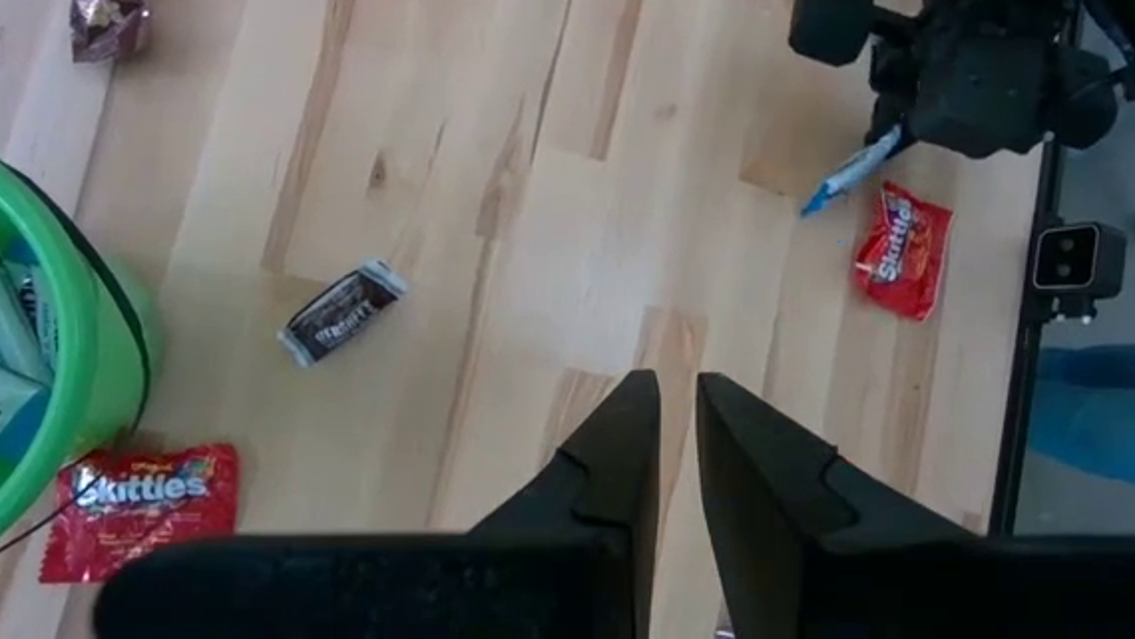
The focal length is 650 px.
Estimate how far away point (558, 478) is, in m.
0.068
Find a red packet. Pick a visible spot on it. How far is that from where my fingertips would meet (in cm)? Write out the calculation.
Where the fingertips would meet: at (680, 399), depth ≈ 11.0 cm
Red packet: at (905, 247), depth ≈ 42.8 cm
Ahead = object depth − fingertip depth = 42.8 − 11.0 = 31.8 cm
Right of the fingertips ≈ 17.9 cm
Down from the fingertips ≈ -4.5 cm
Straight-line distance = √(ahead² + right² + down²) = √(31.8² + 17.9² + (-4.5)²) = 36.8 cm
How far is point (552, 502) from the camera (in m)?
0.063
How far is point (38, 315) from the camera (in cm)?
30.0
